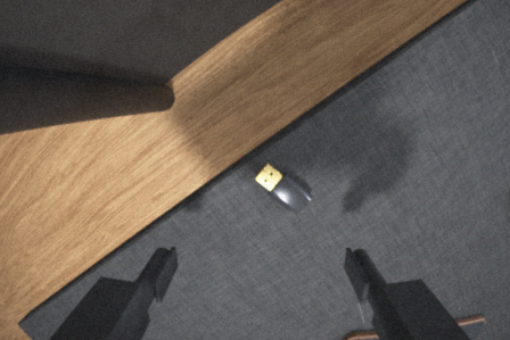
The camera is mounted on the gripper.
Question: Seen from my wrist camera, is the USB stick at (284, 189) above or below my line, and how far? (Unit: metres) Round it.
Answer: up by 0.03

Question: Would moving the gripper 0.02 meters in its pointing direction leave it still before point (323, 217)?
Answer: Yes.

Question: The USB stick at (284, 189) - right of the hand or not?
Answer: Yes.

